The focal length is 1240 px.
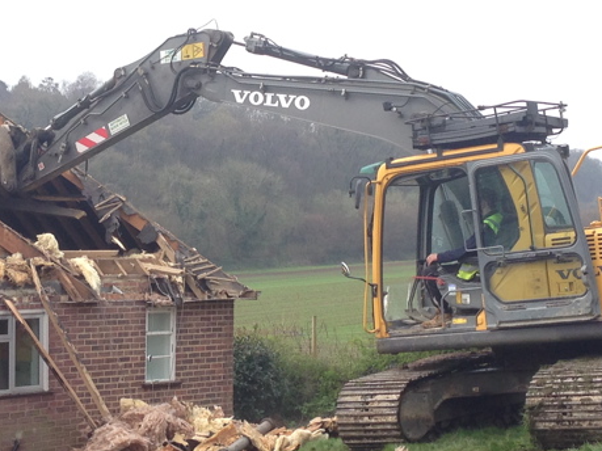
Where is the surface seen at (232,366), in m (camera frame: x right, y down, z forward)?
(-1.12, 2.31, 20.24)

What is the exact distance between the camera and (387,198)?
1402 centimetres

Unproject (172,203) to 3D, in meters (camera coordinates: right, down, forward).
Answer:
(-5.17, -0.87, 49.60)

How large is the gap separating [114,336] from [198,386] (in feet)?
6.56

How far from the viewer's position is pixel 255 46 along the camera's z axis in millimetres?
15220

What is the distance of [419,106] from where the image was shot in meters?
13.9

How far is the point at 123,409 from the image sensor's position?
1721 cm

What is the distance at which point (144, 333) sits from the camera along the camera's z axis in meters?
17.8

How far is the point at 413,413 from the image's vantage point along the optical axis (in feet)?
45.1

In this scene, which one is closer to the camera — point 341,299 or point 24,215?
point 24,215

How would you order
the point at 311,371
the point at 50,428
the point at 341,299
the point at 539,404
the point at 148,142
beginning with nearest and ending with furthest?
the point at 539,404, the point at 50,428, the point at 311,371, the point at 341,299, the point at 148,142

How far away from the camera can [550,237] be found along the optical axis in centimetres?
1288

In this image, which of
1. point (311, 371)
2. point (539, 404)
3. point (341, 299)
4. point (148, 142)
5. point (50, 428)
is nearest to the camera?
point (539, 404)

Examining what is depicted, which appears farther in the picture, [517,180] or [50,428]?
[50,428]

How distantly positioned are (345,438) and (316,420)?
4.96m

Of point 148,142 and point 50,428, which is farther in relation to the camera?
point 148,142

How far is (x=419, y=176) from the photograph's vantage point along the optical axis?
13777 mm

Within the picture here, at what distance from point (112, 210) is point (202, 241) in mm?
30057

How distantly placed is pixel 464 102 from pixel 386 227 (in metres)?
1.61

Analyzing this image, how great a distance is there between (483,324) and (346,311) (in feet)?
80.5

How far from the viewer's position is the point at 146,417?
54.1 feet

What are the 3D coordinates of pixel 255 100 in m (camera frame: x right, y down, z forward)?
(-0.55, -1.50, 14.82)

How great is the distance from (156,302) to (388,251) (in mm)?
5025
